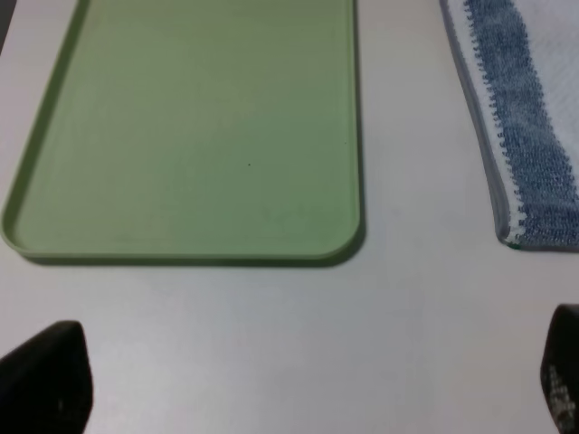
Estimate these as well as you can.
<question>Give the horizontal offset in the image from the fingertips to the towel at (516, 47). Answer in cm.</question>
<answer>19.0 right</answer>
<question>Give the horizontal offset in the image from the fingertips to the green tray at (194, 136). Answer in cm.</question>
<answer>8.2 left</answer>
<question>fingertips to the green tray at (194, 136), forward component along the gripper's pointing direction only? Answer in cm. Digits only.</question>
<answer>32.9</answer>
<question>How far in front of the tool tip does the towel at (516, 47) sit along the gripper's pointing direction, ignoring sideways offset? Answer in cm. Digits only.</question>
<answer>39.5</answer>
